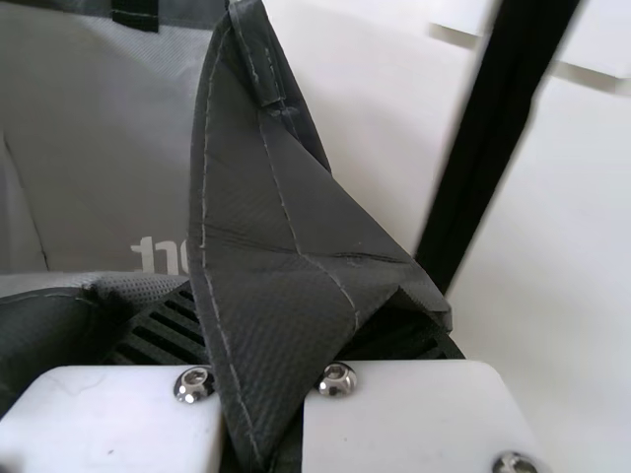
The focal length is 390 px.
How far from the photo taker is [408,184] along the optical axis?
297mm

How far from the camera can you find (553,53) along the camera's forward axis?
185mm

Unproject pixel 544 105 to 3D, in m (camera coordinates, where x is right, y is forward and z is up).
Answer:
(0.120, 0.201, 0.068)

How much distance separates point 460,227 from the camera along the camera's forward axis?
28.1 centimetres

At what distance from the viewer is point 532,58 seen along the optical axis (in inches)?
7.51

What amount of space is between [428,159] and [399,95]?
48 millimetres

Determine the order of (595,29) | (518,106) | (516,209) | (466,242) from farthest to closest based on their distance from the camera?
(466,242), (516,209), (518,106), (595,29)

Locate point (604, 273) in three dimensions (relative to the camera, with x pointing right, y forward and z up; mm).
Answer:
(172, 228, -22)

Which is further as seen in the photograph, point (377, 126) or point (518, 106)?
point (377, 126)

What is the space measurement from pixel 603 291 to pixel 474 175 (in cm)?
10.4

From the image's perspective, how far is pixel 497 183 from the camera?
243mm

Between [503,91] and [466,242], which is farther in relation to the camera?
[466,242]

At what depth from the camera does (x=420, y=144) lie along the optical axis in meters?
0.270

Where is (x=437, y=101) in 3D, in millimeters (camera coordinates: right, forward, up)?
(77, 245, 86)

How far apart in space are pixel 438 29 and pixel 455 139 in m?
0.066

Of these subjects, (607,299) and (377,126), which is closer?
(607,299)

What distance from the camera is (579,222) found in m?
0.223

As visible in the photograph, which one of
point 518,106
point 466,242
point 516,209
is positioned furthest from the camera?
point 466,242

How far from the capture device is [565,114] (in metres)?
0.198

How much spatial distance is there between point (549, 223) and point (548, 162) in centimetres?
4.0

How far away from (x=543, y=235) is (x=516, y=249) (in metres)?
0.023

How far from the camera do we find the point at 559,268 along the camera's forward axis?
0.246 meters

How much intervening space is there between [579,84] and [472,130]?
60 millimetres
